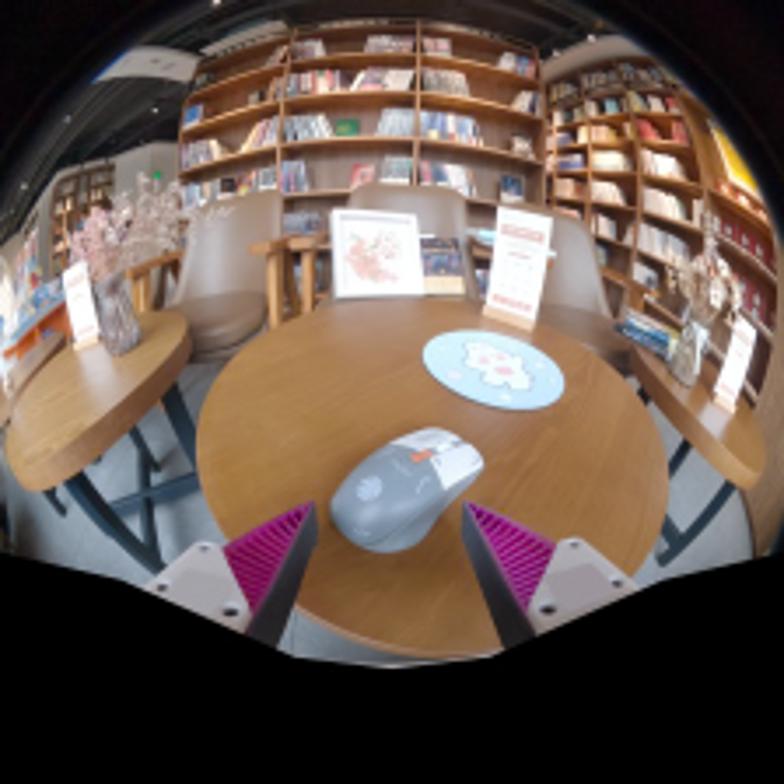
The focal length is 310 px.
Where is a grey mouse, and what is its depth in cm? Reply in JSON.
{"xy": [390, 502], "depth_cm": 18.3}
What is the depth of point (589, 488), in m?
0.226
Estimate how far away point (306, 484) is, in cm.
22.8
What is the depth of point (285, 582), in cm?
9.1
